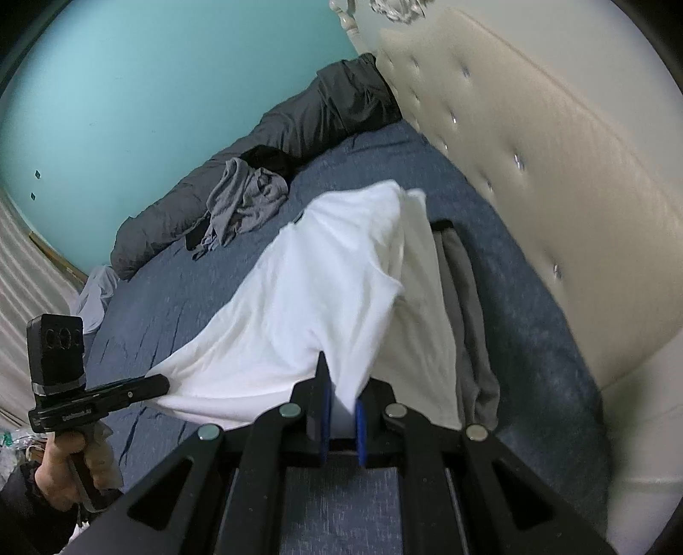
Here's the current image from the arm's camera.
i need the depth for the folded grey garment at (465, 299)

28.0 centimetres from the camera.

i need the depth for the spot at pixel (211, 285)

71.8 centimetres from the camera.

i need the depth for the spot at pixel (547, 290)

25.3 centimetres from the camera.

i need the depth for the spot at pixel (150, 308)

87.4 centimetres from the camera.

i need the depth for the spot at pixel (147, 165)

103.9 centimetres from the camera.

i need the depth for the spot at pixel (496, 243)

32.8 centimetres from the camera.

